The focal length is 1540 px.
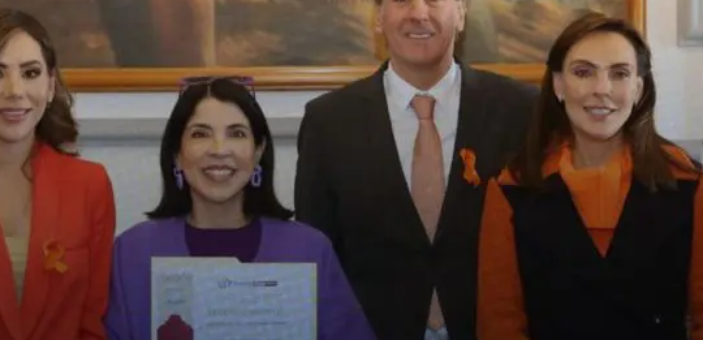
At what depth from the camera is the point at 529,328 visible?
11.2 ft

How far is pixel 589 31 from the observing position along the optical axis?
11.3 feet

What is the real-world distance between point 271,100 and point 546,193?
52.8 inches

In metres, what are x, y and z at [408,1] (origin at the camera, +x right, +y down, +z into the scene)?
(0.13, -0.39, 3.63)

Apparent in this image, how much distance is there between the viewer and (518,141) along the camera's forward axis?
3622 millimetres

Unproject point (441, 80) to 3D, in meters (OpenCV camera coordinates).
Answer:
(0.22, -0.21, 3.70)

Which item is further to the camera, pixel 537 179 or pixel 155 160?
pixel 155 160

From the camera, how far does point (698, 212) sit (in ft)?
11.1

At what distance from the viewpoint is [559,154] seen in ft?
11.4

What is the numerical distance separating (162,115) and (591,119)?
1578 mm

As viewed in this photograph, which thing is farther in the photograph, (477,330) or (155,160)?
(155,160)

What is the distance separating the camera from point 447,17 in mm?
3631

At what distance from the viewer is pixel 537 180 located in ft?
11.3

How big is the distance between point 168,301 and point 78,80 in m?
1.35

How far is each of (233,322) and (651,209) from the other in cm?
94

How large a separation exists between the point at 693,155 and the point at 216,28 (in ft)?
4.80

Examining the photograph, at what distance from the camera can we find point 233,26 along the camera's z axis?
14.9 ft

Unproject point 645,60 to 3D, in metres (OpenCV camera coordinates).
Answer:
(0.65, -0.24, 3.45)

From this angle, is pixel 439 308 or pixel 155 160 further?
pixel 155 160

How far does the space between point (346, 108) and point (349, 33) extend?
0.92m

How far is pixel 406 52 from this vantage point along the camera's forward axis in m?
3.63
